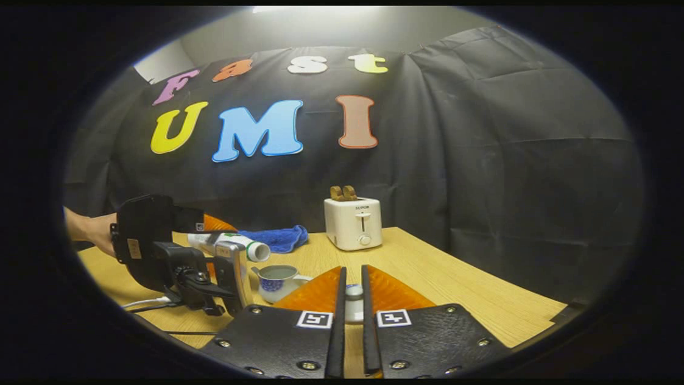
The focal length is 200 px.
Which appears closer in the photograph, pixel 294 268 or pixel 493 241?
pixel 294 268

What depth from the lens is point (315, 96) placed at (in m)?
0.699

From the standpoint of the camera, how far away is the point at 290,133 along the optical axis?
2.194ft

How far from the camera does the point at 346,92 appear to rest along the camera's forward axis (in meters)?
0.723

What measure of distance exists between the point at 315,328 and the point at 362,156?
702mm

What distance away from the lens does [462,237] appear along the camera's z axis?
0.526 m

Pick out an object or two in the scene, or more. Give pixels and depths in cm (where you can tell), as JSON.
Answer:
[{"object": "teapot lid", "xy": [354, 302]}, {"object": "bottle", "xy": [254, 250]}, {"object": "blue cloth", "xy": [279, 236], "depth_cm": 54.1}, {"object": "white toaster", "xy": [354, 223], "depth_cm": 46.8}, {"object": "wooden table", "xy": [468, 290], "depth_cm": 20.3}]

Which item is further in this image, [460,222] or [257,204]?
[257,204]

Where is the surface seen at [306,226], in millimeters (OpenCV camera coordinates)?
(-134, 145, 700)

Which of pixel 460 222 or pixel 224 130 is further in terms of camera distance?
pixel 224 130

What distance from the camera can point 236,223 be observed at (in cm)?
66.0

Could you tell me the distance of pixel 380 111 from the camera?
2.416 ft

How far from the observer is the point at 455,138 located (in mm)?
552

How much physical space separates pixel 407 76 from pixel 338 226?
2.805ft

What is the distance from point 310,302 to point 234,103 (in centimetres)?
87.1

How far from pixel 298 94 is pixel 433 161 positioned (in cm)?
61.1

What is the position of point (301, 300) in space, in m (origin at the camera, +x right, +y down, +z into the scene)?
(-0.022, 0.067, 0.090)

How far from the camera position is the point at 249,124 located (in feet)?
2.131
